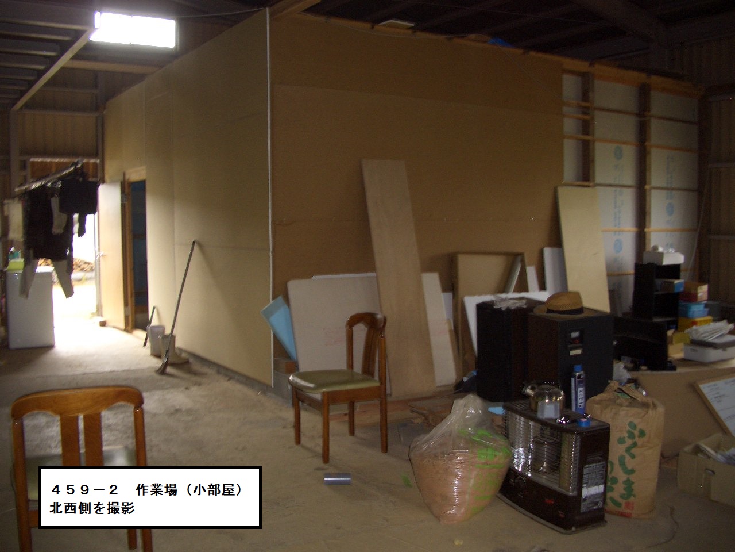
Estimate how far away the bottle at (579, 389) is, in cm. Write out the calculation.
Endpoints: (578, 364), (579, 413)
Real size ≈ 24.6 cm
Size in the image = √((579 - 578)² + (413 - 364)²) = 49 px
Focal length ≈ 740 px
Depth = focal length · real size / size in the image = 740 · 24.6 / 49 = 371.5 cm
